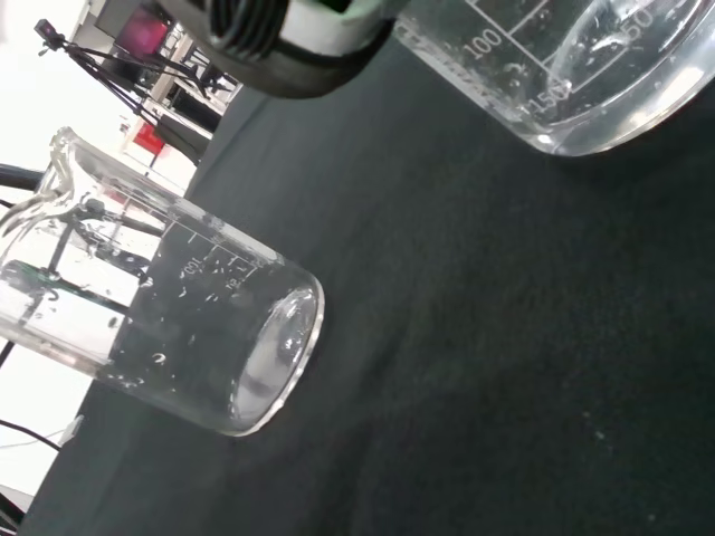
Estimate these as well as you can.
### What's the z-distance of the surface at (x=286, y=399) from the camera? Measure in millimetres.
~220 mm.

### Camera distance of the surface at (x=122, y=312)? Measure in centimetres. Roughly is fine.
~20 cm.

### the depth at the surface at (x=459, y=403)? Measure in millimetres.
~145 mm.

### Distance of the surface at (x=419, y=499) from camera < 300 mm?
Yes.

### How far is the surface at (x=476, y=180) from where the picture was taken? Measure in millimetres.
~188 mm.

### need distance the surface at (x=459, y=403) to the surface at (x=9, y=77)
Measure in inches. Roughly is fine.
~175 in.

